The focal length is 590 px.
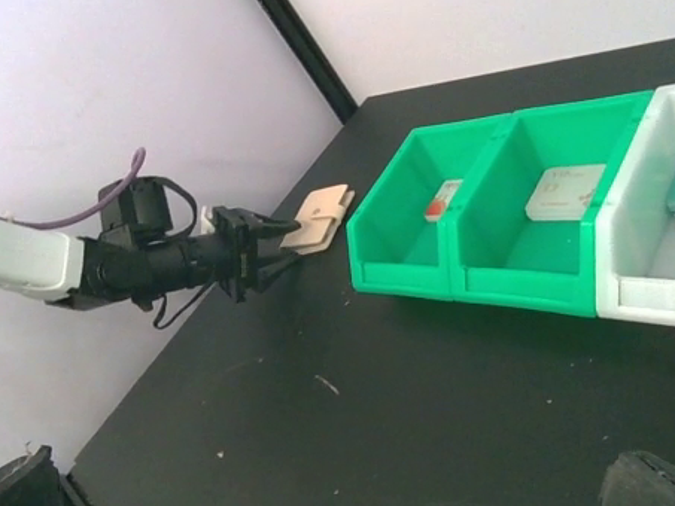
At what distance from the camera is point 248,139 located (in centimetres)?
91.9

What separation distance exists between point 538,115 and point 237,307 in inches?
16.56

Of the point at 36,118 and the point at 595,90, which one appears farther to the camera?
the point at 36,118

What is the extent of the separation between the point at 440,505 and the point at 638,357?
168 millimetres

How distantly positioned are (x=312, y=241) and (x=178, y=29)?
1.238 ft

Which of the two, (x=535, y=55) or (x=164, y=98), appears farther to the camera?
(x=164, y=98)

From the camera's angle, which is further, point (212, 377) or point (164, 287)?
point (212, 377)

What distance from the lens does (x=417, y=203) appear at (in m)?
0.63

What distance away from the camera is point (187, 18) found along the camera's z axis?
2.749 ft

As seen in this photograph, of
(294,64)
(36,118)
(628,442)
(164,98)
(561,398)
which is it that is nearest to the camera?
(628,442)

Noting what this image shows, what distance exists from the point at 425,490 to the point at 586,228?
21.4 centimetres

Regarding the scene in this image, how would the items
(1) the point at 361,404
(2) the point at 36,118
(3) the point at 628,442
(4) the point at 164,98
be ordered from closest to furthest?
(3) the point at 628,442 < (1) the point at 361,404 < (2) the point at 36,118 < (4) the point at 164,98

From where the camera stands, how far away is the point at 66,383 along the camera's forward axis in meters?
0.77

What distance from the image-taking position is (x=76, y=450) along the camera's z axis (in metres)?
0.78

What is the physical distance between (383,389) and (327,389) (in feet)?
0.21

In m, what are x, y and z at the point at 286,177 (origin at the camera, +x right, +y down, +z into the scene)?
(-0.084, -0.124, 0.972)

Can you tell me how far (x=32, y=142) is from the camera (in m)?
0.72

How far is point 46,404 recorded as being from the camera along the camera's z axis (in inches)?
29.68

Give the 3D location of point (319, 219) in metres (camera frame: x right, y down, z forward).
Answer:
(-0.023, -0.042, 0.749)

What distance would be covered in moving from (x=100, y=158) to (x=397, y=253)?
436mm

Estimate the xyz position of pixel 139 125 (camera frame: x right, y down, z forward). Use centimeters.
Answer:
(-27.5, -17.6, 80.7)

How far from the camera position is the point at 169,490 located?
1.864ft

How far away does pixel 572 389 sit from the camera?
0.40 metres
